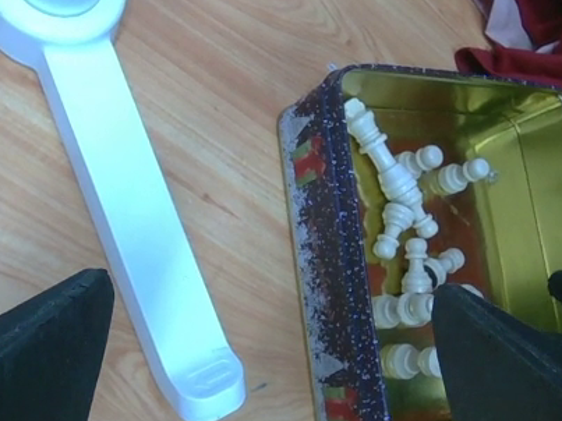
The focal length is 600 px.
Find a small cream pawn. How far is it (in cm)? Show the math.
Location: (416, 280)
Edges: (416, 239), (416, 293)
Size in the image = 293 - 239 = 54 px
Actual size ≈ 2.7 cm
Depth = focal length × actual size / size in the image = 600 × 2.7 / 54 = 30.0 cm
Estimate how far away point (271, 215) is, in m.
0.293
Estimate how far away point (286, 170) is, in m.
0.293
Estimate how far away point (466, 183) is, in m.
0.332
